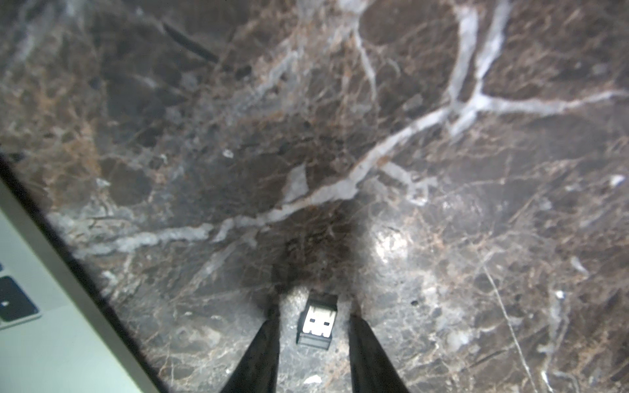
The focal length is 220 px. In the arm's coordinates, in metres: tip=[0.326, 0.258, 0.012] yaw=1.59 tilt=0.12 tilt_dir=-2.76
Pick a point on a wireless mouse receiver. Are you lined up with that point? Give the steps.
Wireless mouse receiver: pixel (316, 323)
Going straight down, the gripper lands at: (312, 327)
Error right in the image ≈ 0.002 m
Error up in the image ≈ 0.007 m
Image right, in the arm's axes = (cos(yaw), sin(yaw)) = (cos(1.59), sin(1.59)) = (-0.019, 1.000)
Image up, in the arm's axes = (-sin(yaw), cos(yaw)) = (-1.000, -0.019)
Move = error right * image right + error up * image up = 0.002 * (-0.019, 1.000) + 0.007 * (-1.000, -0.019) = (-0.007, 0.002) m
Target = tip + move = (0.326, 0.258) + (-0.007, 0.002) = (0.319, 0.260) m
Length of the move = sqrt((-0.007)^2 + 0.002^2) = 0.007 m
Lined up (within 0.02 m)? 0.007 < 0.02, so yes
